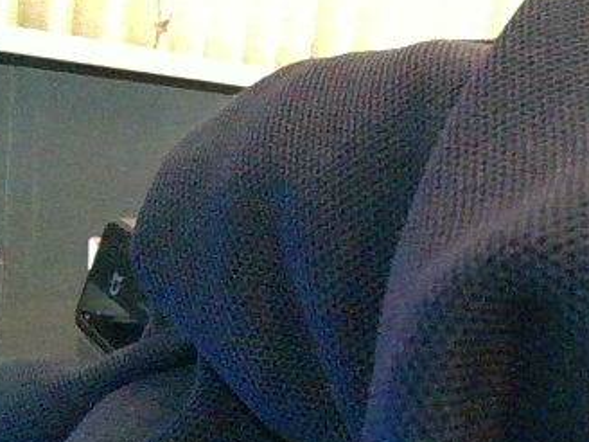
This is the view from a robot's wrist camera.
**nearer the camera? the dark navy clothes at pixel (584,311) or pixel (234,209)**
the dark navy clothes at pixel (584,311)

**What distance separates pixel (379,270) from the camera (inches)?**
2.8in

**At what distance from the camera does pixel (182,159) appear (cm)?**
9.0cm

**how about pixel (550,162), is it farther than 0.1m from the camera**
nope

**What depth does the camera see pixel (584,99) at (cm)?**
6.2cm

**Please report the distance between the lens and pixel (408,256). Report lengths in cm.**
6.4cm

